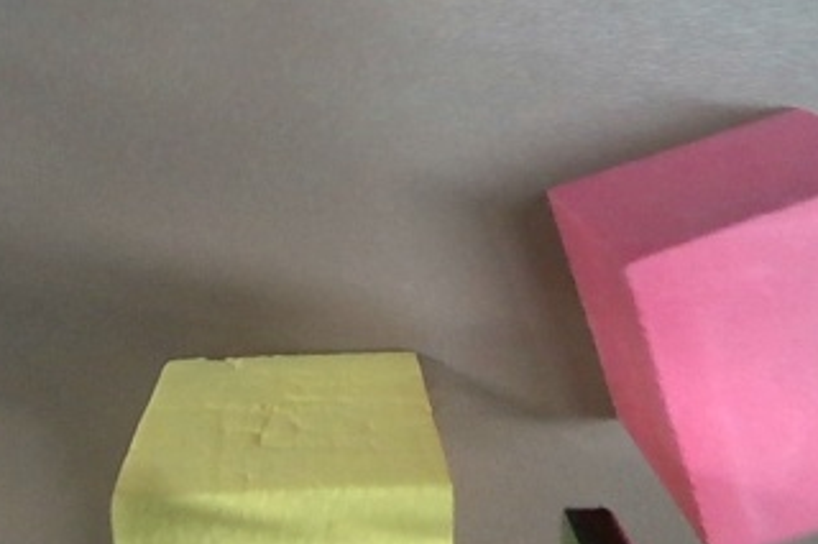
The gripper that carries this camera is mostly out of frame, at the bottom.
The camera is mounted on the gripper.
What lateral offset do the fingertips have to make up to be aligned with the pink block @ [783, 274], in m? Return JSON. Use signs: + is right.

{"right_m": 0.088}

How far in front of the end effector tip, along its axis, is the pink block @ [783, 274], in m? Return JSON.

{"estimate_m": 0.010}

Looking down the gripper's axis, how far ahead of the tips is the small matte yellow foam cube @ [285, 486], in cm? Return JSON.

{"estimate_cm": 1.0}

